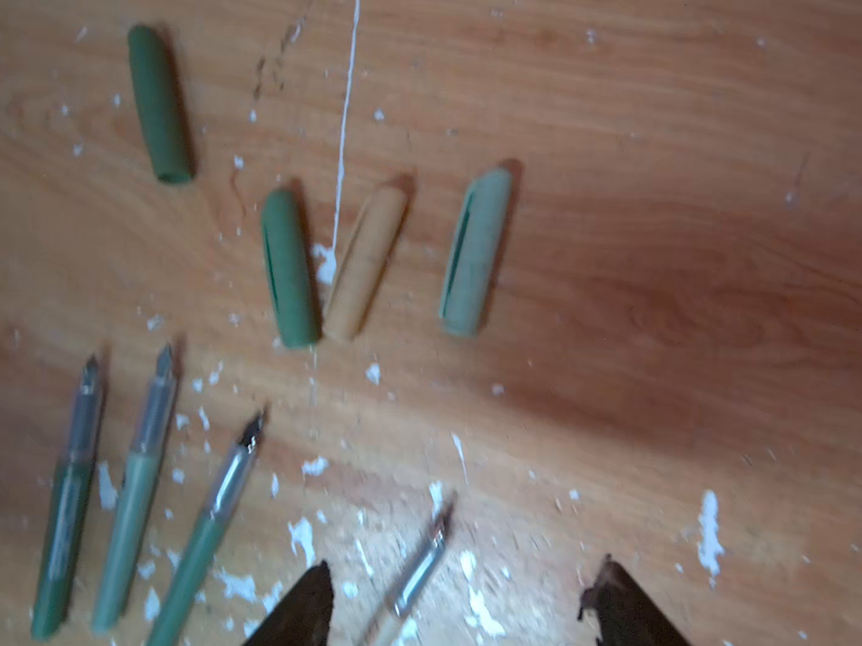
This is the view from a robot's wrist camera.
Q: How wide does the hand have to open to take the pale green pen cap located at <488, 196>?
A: 0.018 m
